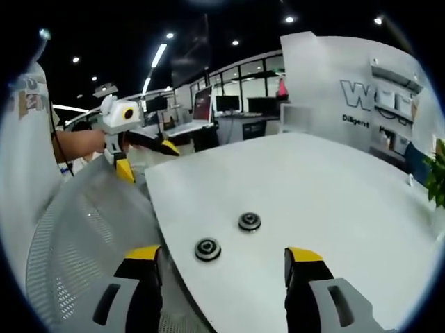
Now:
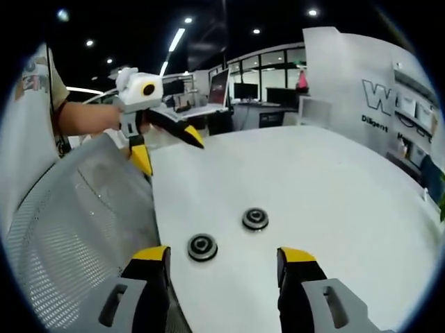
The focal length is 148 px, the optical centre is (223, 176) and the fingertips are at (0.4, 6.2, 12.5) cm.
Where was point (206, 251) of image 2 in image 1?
[211, 252]
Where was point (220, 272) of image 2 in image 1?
[225, 270]
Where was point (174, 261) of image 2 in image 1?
[183, 262]
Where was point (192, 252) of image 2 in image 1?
[200, 253]
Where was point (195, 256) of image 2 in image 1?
[202, 256]
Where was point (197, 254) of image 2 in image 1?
[204, 254]
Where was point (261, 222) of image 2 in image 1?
[254, 223]
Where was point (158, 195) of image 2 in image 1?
[159, 209]
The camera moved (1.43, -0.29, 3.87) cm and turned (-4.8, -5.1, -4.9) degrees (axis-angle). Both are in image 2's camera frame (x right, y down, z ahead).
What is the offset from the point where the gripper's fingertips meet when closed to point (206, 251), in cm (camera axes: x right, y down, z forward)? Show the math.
In image 1: (211, 252)
Lens distortion: small
Without the rotation = (211, 252) rotated by (4.8, 5.1, 4.9) degrees = (219, 236)
Disparity in y = 236 − 251 = -15 px
Pixels from centre = 236 − 176 = 60 px
Depth = (focal length × move down − pixels from centre × move ahead) ÷ disparity = (148 × (-0.29) − 60 × 3.87) ÷ (-15) = (-42.92 − 232.2) ÷ (-15) = -275.12 ÷ (-15) = 18.3 cm
Right of the camera ≈ -2.4 cm
Down from the camera ≈ 10.3 cm
Offset = (right, down, depth) − fingertips = (-2.4, 10.3, 18.3) − (0.4, 6.2, 12.5) = (-2.8, 4.1, 5.8) cm
Between the fingers? no
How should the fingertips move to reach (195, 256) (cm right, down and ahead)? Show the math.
In image 1: (202, 256)
Lens distortion: noticeable, but triangulation still works here
Without the rotation = (202, 256) rotated by (4.8, 5.1, 4.9) degrees = (210, 239)
Disparity in y = 239 − 256 = -17 px
Pixels from centre = 239 − 176 = 63 px
Depth = (focal length × move down − pixels from centre × move ahead) ÷ disparity = (148 × (-0.29) − 63 × 3.87) ÷ (-17) = (-42.92 − 243.81) ÷ (-17) = -286.73 ÷ (-17) = 16.9 cm
Right of the camera ≈ -3.7 cm
Down from the camera ≈ 10.4 cm
Offset = (right, down, depth) − fingertips = (-3.7, 10.4, 16.9) − (0.4, 6.2, 12.5) = (-4.1, 4.2, 4.4) cm
Between the fingers? no
